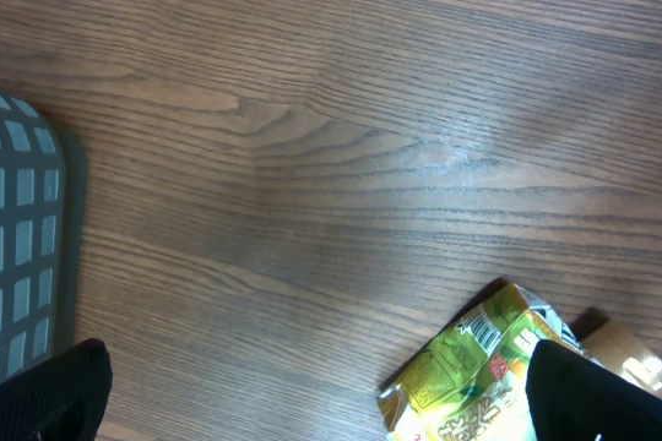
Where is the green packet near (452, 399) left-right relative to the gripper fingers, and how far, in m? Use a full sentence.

Relative to the jaws, the side-to-side position of the green packet near (452, 399) is 0.092 m right.

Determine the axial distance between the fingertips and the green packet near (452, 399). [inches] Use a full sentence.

Looking down the gripper's axis, the fingertips are behind the green packet near (452, 399) by 4.3 in.

